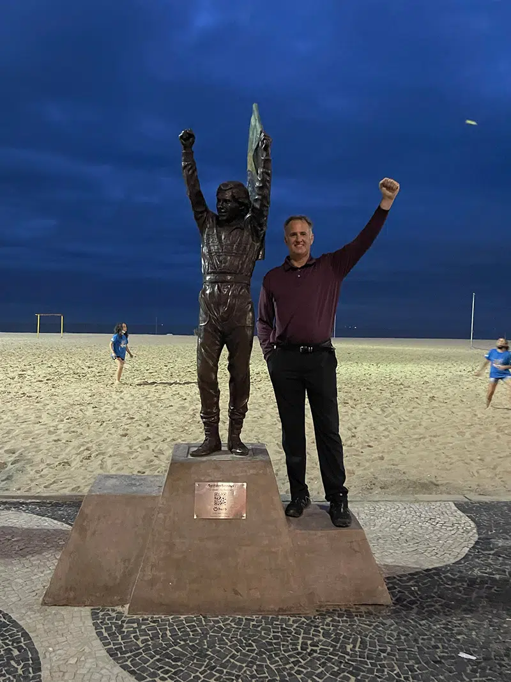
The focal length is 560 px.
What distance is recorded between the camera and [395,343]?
36.7 metres

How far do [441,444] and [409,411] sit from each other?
1977 millimetres

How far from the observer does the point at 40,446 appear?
6.89 m

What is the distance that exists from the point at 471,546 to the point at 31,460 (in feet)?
15.5

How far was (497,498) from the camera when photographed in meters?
5.21

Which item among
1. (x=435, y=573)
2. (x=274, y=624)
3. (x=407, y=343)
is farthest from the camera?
(x=407, y=343)

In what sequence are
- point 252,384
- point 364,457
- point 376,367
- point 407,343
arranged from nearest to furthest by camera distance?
1. point 364,457
2. point 252,384
3. point 376,367
4. point 407,343

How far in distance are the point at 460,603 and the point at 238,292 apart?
7.32ft

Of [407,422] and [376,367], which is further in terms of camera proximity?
[376,367]

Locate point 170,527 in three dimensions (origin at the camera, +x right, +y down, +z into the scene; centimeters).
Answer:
(-48, 106, 318)

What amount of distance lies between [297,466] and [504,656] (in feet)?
4.66

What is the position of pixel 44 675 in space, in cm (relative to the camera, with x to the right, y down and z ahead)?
(-96, 152, 254)

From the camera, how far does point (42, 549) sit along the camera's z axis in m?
3.87

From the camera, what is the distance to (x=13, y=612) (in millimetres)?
3047

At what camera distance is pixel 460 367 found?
17.5 metres

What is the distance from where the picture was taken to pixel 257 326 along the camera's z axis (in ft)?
11.5

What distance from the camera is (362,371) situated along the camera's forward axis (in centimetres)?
1545

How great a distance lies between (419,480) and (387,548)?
2096mm

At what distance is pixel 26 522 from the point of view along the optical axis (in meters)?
4.35

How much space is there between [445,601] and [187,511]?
1.58 metres

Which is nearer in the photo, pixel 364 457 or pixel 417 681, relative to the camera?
pixel 417 681

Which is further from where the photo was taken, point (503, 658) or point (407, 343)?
point (407, 343)

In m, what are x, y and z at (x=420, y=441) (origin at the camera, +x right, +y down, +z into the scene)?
(2.21, 1.34, 7.48)
